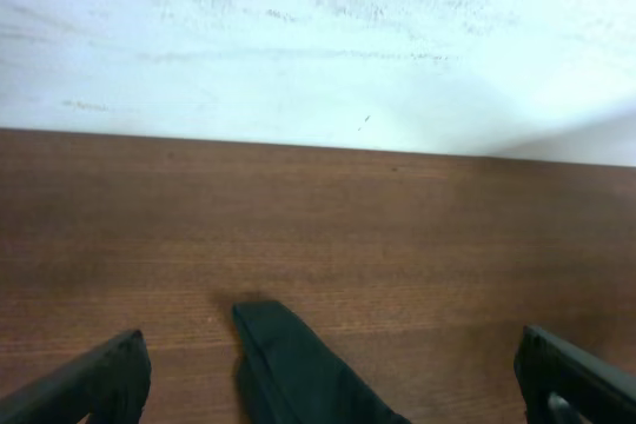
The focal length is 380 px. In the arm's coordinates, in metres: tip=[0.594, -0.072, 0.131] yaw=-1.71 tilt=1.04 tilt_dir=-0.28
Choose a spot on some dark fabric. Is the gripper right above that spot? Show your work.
Dark fabric: at (302, 388)
Going straight down, the gripper lands at: (275, 404)
Gap right in the picture ≈ 0.014 m
Gap up in the picture ≈ 0.009 m
Picture right, in the arm's axes = (cos(yaw), sin(yaw)) = (cos(-1.71), sin(-1.71)) = (-0.139, -0.990)
Picture up, in the arm's axes = (-sin(yaw), cos(yaw)) = (0.990, -0.139)
Move = gap right × picture right + gap up × picture up = 0.014 × (-0.139, -0.990) + 0.009 × (0.990, -0.139) = (0.007, -0.015) m
Target = tip + move = (0.594, -0.072) + (0.007, -0.015) = (0.601, -0.087) m
Distance to move = √(0.007² + (-0.015)²) = 0.017 m
Lined up (within 0.02 m)? 0.017 < 0.02, so yes
